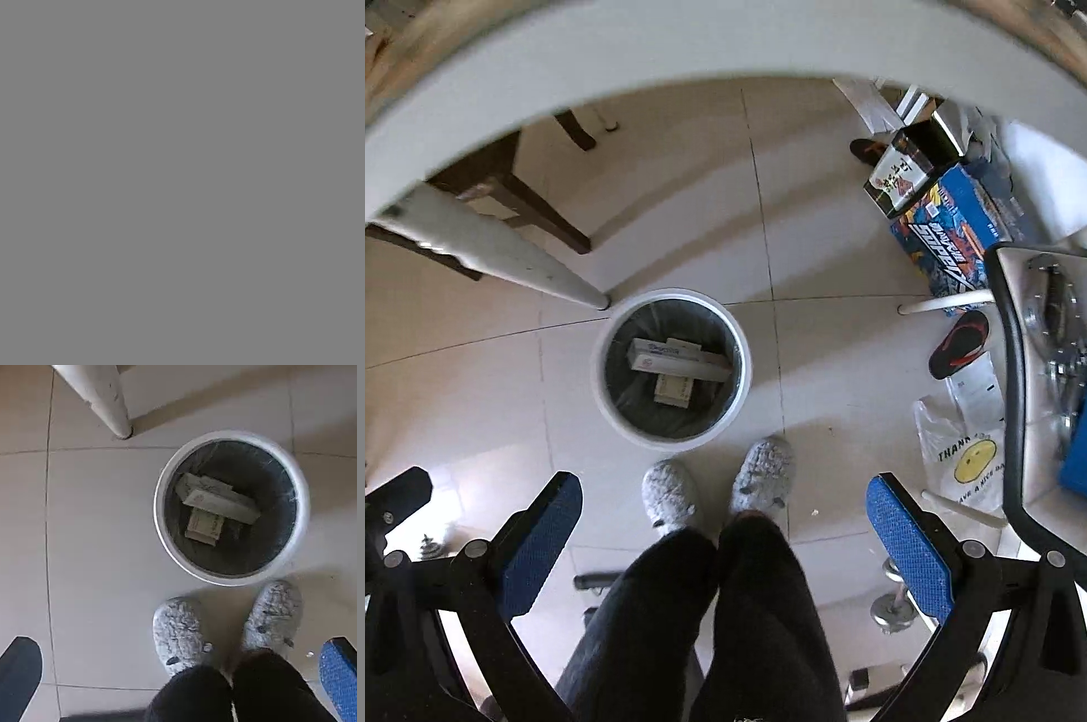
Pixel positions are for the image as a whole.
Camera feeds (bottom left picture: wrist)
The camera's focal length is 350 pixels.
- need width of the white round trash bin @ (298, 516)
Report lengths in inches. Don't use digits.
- ten inches
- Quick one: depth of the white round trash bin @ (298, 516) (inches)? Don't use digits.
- twenty-two inches
